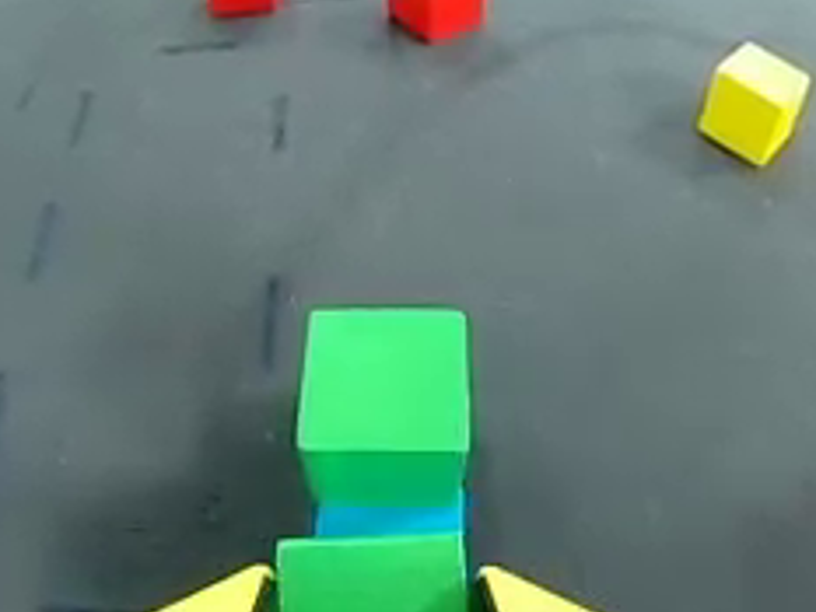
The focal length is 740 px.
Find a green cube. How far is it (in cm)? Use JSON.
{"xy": [383, 431], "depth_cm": 12.8}
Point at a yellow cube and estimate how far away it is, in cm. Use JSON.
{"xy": [754, 92], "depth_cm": 23.2}
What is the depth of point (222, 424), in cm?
19.6
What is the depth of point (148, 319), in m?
0.218
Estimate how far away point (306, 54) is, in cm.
29.7
